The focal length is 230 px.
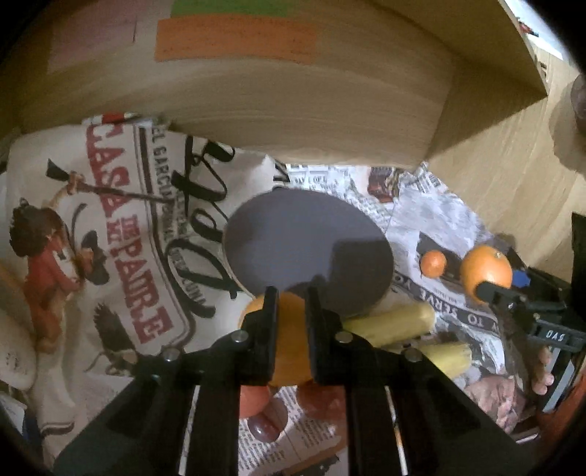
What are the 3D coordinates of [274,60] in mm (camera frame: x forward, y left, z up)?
(228, 25, 231)

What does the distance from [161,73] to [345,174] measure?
34.0 cm

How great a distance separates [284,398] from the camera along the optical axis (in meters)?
0.144

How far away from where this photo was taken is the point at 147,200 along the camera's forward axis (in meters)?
0.182

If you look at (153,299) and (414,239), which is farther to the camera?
(414,239)

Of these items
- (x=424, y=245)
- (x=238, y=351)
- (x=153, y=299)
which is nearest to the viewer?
(x=238, y=351)

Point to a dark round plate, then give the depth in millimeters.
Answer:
(308, 245), 267 millimeters

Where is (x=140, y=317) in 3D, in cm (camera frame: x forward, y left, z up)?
(16.6, 14.3, -7.6)

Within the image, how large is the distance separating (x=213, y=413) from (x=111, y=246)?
0.691ft

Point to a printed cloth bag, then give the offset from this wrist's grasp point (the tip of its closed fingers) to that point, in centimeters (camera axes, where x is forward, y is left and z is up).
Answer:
(110, 249), offset (4.3, 18.5, 2.2)

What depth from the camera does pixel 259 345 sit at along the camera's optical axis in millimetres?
78

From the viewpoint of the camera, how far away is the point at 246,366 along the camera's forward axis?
0.227ft

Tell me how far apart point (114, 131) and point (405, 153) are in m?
0.490

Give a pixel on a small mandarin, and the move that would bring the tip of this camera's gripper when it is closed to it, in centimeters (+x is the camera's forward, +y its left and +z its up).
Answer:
[433,263], offset (11.6, -18.0, 0.1)

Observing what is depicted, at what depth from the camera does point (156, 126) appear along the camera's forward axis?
0.198 meters

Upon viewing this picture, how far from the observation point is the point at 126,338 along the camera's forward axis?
0.481 feet

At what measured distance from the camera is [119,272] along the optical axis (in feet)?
0.614

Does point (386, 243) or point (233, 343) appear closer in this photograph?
point (233, 343)

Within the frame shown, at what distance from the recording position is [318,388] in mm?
122

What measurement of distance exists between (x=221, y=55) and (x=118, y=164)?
183 mm
